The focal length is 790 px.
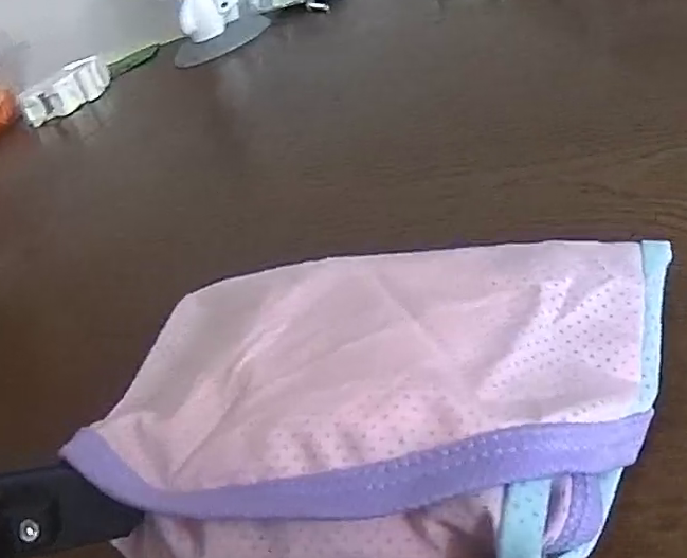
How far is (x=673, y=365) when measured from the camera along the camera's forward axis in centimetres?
19.7

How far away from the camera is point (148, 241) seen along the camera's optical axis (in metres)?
0.38

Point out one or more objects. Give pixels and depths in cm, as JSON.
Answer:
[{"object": "garment", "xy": [398, 393], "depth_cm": 15.1}]

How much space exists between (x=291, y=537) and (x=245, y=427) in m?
0.03

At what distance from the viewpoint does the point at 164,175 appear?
1.463 ft

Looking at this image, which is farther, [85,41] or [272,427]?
[85,41]

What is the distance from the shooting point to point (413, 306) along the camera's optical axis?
0.18m

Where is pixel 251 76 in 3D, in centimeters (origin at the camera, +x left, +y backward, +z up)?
(6.7, -53.2, 13.9)

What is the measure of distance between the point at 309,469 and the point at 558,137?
214mm

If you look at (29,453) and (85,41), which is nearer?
(29,453)

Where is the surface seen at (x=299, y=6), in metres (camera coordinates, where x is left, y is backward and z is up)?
(0.045, -0.643, 0.230)

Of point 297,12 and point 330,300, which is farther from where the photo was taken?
point 297,12

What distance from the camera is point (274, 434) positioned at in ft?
0.51

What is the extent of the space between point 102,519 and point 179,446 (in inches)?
0.92

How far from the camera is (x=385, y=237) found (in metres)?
0.30

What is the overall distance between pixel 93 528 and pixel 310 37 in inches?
18.06

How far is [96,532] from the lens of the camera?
0.520ft

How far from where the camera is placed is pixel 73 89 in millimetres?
670
